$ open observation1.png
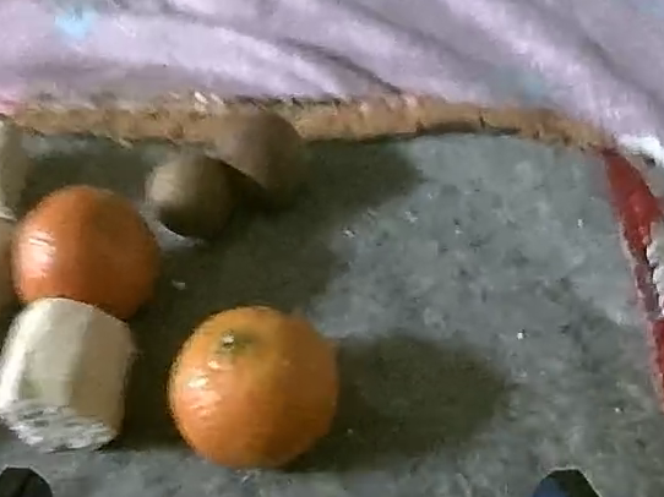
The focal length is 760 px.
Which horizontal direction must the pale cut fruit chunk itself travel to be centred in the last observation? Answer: right
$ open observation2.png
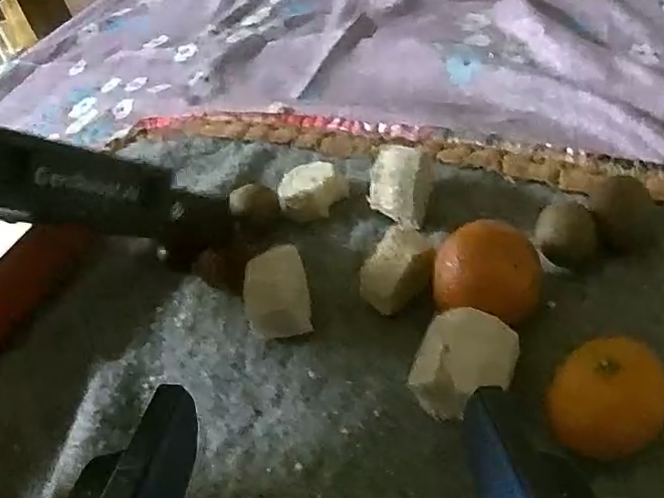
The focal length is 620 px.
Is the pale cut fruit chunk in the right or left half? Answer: right
